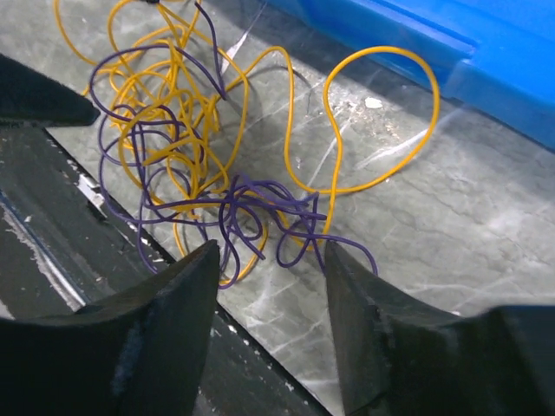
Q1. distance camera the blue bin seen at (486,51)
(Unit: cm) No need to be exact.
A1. Approximately 10 cm.

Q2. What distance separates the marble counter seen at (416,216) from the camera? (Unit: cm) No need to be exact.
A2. Approximately 16 cm.

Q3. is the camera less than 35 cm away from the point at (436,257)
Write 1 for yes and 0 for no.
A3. 1

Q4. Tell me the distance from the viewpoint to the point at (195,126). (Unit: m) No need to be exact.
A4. Approximately 0.20 m.

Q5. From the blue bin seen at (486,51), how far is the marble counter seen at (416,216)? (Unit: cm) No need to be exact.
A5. Approximately 8 cm.

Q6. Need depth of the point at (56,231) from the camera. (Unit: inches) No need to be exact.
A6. Approximately 9 in.

